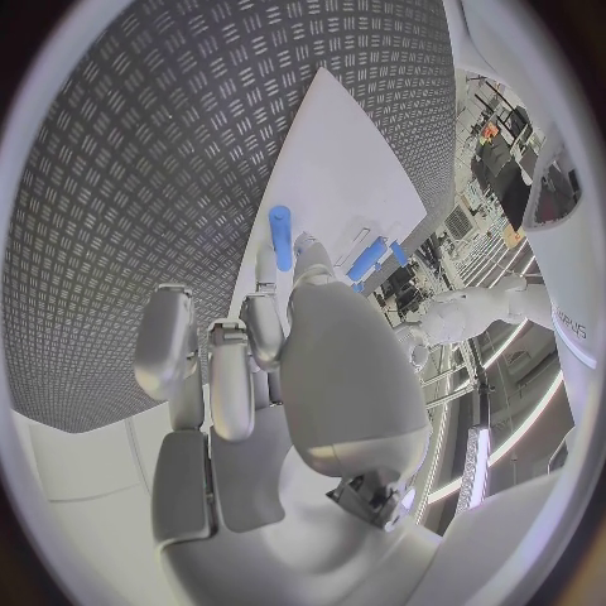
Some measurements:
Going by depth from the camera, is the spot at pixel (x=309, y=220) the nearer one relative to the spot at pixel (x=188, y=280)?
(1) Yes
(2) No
2
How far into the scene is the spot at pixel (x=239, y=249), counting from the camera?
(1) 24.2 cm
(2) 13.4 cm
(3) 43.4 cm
2
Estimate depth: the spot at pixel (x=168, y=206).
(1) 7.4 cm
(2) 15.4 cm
1
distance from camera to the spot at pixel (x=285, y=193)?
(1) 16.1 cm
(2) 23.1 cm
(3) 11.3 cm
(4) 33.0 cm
3
